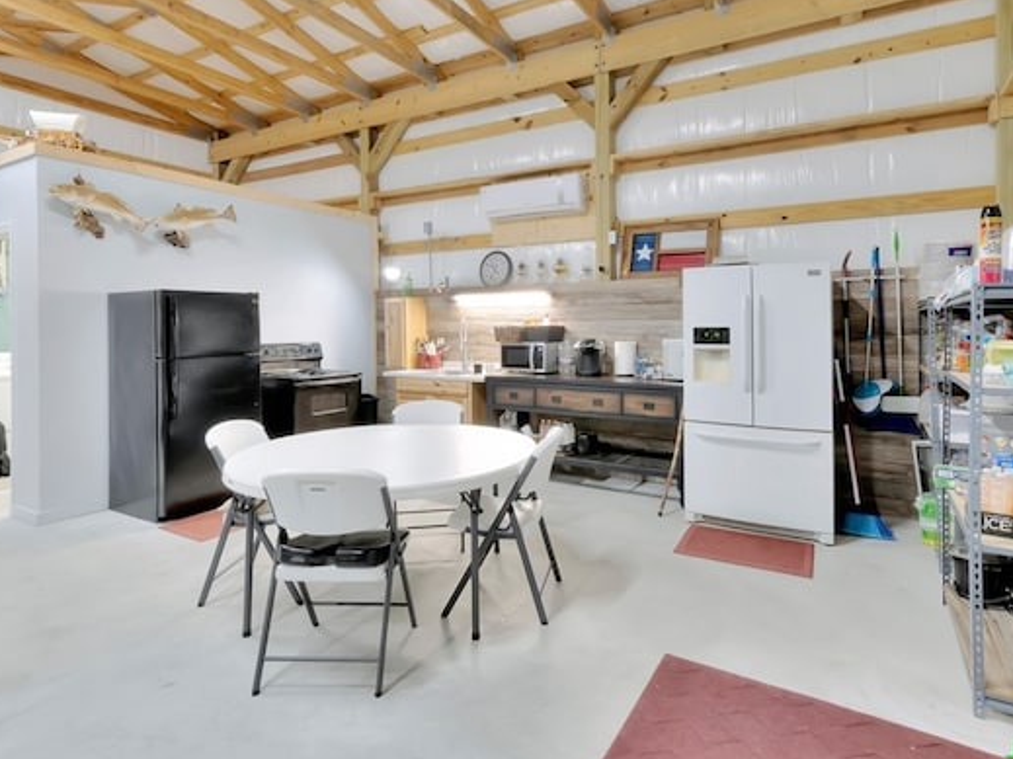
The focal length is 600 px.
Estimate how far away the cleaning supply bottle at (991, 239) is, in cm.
212.7
